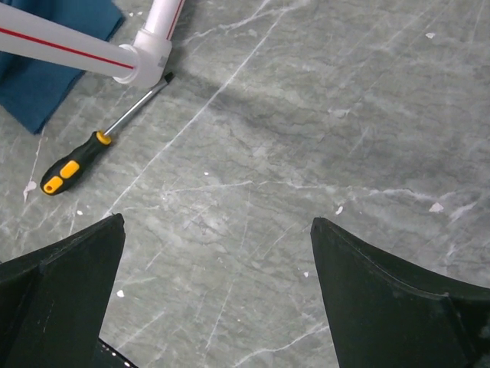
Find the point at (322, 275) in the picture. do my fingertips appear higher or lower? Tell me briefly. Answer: In the picture, the fingertips appear higher than the point at (322, 275).
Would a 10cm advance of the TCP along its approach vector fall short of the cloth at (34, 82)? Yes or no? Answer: yes
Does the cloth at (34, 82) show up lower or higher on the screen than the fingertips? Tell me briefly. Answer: In the photo, the cloth at (34, 82) appears higher than the fingertips.
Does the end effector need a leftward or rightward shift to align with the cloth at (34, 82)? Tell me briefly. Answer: Should be left.
